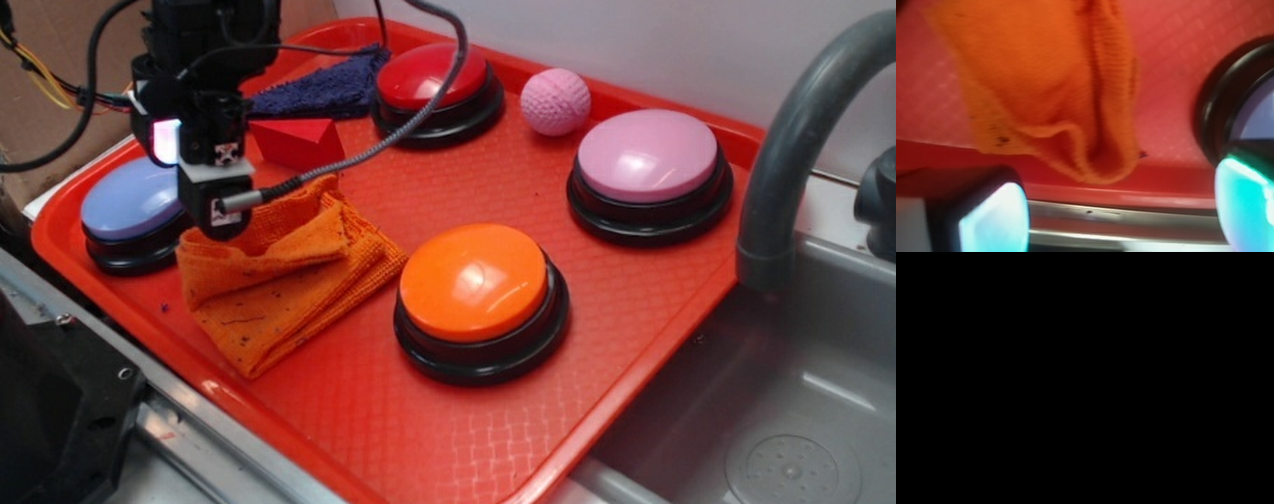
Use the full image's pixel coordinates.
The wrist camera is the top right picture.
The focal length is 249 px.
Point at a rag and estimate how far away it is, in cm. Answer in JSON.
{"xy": [1043, 41], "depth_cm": 9.1}
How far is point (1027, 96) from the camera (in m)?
0.093
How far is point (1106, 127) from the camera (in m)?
0.100
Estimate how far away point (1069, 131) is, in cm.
9.5
